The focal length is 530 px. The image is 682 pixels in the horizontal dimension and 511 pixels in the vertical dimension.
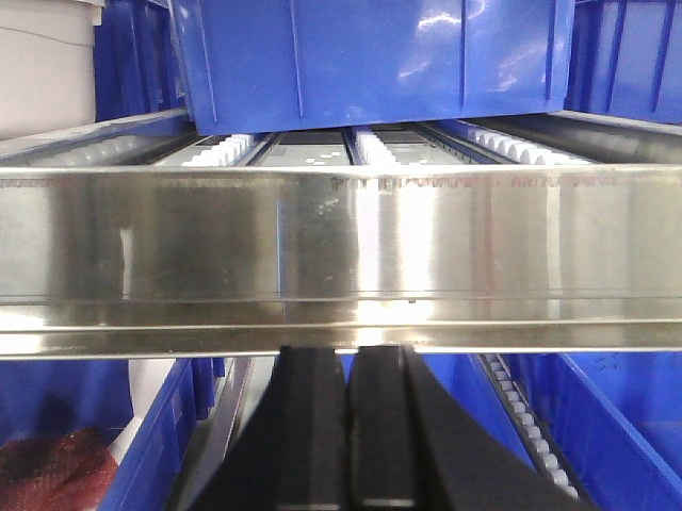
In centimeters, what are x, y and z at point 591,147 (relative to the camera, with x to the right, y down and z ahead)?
(23.4, -8.6, 49.7)

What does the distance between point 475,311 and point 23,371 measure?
0.991m

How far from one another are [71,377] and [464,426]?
3.568 feet

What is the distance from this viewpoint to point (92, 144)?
0.417m

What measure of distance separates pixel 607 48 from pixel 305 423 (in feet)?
2.601

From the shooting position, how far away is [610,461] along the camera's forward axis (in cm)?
70.4

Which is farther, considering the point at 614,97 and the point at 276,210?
the point at 614,97

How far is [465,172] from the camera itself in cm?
24.5

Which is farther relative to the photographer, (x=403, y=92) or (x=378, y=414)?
(x=403, y=92)

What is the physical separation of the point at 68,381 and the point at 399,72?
0.843 m

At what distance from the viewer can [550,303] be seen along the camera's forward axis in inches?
10.66

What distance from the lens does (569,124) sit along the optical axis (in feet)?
1.815

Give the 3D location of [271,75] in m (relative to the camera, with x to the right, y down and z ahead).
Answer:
(-0.077, -0.181, 0.584)

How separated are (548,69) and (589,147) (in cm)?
14.2

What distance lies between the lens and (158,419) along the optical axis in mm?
644

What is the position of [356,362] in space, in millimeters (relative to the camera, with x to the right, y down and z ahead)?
(3, 25, 106)

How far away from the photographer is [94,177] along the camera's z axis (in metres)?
0.240

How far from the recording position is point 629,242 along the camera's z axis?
0.849 ft

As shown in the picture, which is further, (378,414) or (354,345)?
(354,345)

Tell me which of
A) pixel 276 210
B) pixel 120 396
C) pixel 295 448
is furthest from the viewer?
pixel 120 396

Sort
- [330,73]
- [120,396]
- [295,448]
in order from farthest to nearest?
[120,396] > [330,73] > [295,448]

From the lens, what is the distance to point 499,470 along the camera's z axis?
0.070m

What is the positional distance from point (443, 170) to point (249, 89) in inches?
15.71
